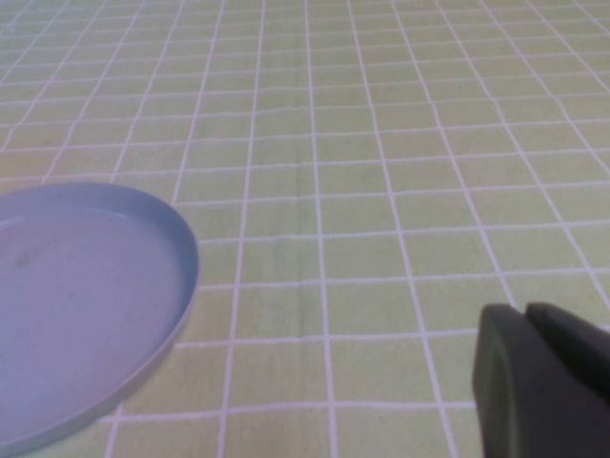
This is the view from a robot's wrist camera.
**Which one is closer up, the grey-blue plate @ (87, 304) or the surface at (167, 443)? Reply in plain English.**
The surface at (167, 443) is the nearer one.

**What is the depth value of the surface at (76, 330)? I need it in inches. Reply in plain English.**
I'd estimate 11.6 in.

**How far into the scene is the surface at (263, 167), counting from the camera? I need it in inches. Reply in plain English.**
Approximately 15.8 in.

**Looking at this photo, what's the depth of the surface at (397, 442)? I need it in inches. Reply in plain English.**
Looks like 9.7 in.

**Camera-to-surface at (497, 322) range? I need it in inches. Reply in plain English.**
Approximately 4.3 in.

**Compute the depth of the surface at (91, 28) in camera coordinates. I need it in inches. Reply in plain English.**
Roughly 23.4 in from the viewpoint.

